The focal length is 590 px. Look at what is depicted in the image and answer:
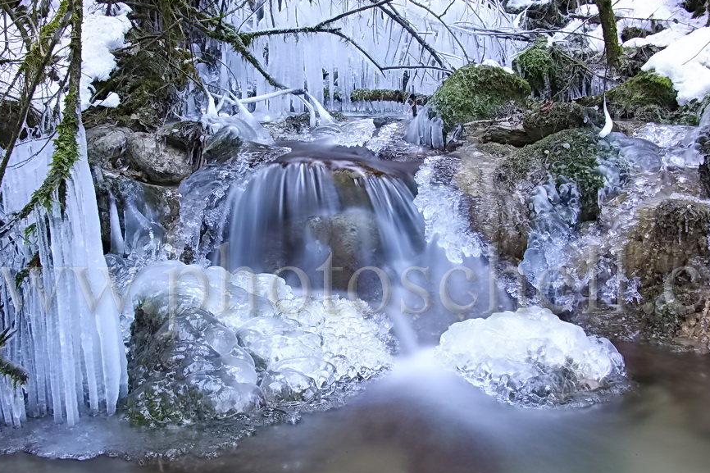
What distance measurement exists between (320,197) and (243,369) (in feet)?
6.25

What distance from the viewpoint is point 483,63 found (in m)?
6.85

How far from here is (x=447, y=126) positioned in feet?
19.9

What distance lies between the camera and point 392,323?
4.47 m

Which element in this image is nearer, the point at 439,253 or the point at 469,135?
the point at 439,253

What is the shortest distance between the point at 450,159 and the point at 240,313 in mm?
2532

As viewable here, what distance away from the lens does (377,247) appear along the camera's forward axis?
488 cm

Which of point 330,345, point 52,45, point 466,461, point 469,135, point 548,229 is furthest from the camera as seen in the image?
point 469,135

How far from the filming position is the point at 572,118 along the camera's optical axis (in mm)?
5576

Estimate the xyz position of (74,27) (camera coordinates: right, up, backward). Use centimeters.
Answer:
(-118, 88, -248)

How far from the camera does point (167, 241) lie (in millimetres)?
4766

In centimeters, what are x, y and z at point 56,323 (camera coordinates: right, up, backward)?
(-142, -41, -275)

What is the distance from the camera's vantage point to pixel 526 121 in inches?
226

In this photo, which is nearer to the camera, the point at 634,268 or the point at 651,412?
the point at 651,412

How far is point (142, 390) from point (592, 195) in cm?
377

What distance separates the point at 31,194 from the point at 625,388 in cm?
351

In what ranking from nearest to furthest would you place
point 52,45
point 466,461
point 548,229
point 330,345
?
1. point 52,45
2. point 466,461
3. point 330,345
4. point 548,229

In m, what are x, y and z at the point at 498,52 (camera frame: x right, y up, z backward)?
(1.97, 2.52, -8.24)

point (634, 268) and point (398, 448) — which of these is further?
point (634, 268)

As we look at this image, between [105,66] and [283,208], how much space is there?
2738 millimetres

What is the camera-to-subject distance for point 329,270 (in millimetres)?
4846

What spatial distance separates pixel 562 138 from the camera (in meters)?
5.25

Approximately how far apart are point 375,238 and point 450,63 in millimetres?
3899
